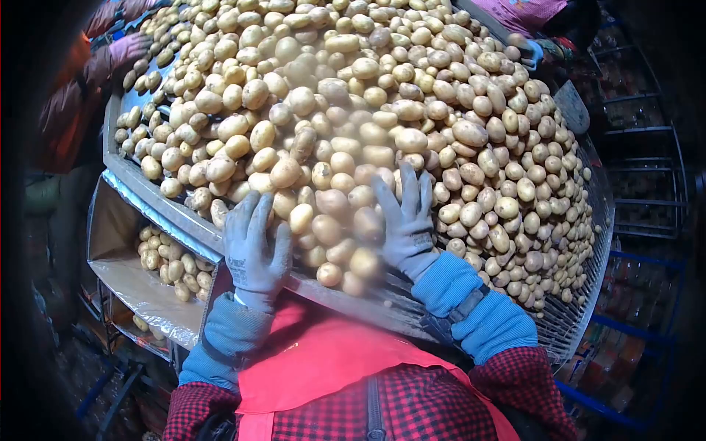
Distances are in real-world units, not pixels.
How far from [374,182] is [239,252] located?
0.694 feet

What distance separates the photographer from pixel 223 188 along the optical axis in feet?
1.071

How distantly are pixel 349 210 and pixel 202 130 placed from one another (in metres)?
0.303

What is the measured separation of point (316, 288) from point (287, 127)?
0.934ft

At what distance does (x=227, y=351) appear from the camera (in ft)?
0.799

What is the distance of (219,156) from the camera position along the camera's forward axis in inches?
11.48

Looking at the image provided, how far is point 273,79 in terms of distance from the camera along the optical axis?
308 mm

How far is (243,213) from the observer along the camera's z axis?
27.5 cm

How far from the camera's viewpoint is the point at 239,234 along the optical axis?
0.268 meters

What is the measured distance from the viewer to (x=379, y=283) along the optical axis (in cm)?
43.0

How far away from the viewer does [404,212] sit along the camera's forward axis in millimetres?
334

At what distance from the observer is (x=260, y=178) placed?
0.314 metres

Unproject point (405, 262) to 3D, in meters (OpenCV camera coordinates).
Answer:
(0.062, 0.056, 0.352)

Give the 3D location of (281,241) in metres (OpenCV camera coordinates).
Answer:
(-0.115, 0.019, 0.296)

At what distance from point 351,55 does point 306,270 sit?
0.424m

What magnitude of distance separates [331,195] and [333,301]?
169mm

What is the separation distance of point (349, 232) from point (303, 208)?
0.081 metres

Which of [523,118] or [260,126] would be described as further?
[523,118]

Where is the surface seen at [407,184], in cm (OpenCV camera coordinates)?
(6.0, -6.1, 32.1)
